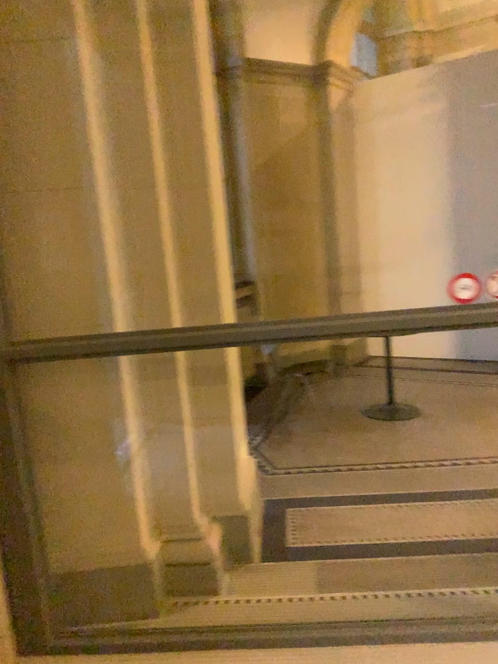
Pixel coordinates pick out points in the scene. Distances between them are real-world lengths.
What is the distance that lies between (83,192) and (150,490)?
1.24 metres

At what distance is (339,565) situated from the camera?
2.42m

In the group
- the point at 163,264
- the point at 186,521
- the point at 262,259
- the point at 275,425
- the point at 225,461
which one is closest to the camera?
the point at 262,259

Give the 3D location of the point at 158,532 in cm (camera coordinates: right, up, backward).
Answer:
(-38, -89, -236)

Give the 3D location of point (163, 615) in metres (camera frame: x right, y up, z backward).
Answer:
(-0.33, -1.12, -2.13)

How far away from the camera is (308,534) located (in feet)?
8.85

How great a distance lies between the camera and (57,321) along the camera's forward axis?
6.75 ft

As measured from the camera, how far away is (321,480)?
10.7ft

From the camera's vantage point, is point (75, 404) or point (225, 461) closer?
point (75, 404)

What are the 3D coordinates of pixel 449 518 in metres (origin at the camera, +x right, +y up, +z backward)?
(0.98, -0.95, -2.69)

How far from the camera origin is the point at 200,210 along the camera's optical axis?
2.35 meters

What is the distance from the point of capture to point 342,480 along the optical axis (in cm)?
322

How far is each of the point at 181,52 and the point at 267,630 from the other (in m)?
2.29

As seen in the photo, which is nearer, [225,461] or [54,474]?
[54,474]

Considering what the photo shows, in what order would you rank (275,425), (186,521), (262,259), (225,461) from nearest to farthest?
(262,259) < (186,521) < (225,461) < (275,425)

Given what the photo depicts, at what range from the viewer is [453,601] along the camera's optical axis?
2.10 m

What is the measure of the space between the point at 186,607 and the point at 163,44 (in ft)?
7.52

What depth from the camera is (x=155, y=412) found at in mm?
2316

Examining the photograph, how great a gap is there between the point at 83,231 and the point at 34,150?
327 mm

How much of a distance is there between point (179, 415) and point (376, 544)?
3.62ft

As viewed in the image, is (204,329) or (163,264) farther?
(163,264)

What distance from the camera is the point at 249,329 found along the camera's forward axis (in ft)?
6.03

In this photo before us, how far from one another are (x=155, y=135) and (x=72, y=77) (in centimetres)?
38
